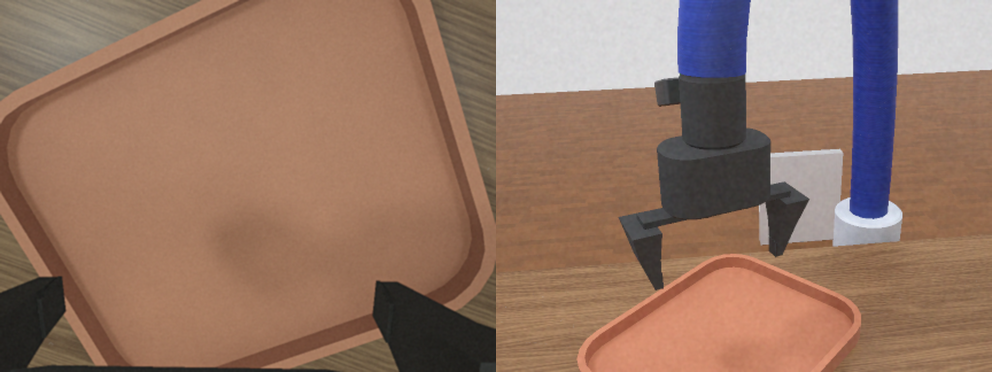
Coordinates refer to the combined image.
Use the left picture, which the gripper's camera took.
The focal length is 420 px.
From where the picture was taken, pixel (420, 135) is about 8.5 inches away.
In this image, the depth of the tray at pixel (248, 181) is roughly 8.9 inches.
Of pixel (270, 359) and pixel (279, 2), nearest the camera position is pixel (279, 2).
The real-world distance between the tray at pixel (248, 181) and pixel (292, 235) is approximately 1.6 inches.
The z-distance from the camera to pixel (292, 235) is 9.2 inches.
